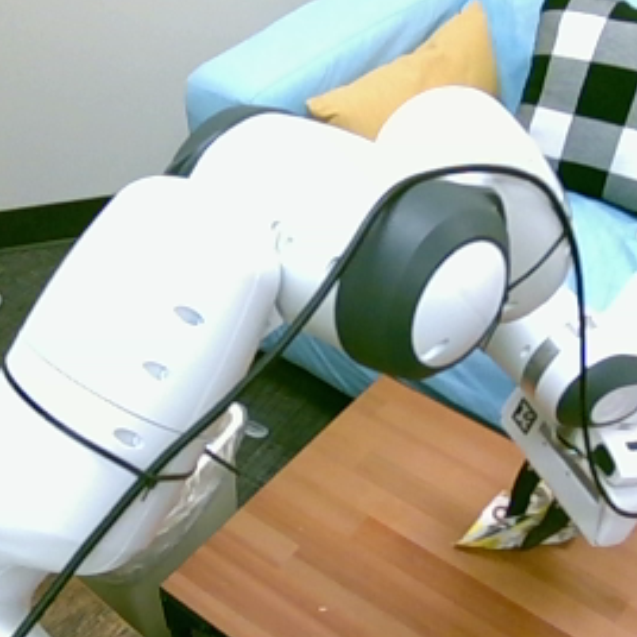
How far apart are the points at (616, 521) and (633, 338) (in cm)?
19.9
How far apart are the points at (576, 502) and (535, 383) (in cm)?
18.9
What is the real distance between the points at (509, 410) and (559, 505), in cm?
12.3
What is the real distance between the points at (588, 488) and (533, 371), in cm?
18.1
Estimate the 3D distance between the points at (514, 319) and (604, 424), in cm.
24.7
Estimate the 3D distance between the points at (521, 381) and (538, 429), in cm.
17.4
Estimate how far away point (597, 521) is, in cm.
92.7
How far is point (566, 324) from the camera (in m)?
0.815
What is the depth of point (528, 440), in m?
1.016
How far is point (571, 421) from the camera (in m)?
0.818
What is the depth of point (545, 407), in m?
0.827
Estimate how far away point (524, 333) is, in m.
0.829
